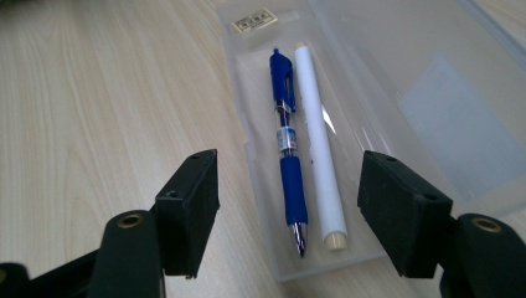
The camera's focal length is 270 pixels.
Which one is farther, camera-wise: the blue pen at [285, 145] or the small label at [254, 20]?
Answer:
The small label
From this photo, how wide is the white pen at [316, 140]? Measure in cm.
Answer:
Approximately 1.1cm
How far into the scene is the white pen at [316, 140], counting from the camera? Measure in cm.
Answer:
Approximately 15.9cm
